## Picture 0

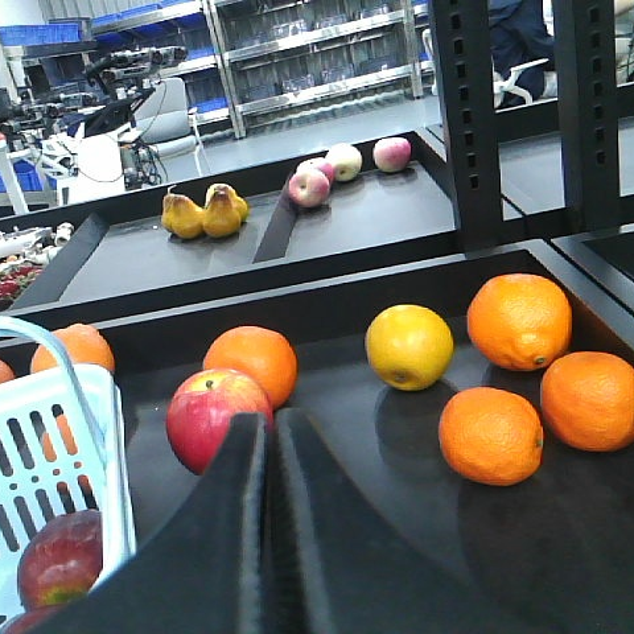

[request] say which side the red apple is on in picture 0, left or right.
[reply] left
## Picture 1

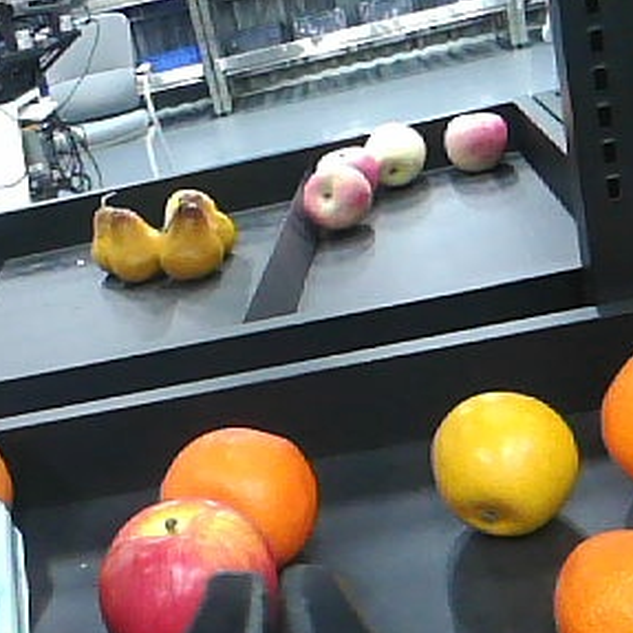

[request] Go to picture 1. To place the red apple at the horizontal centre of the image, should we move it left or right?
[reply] left
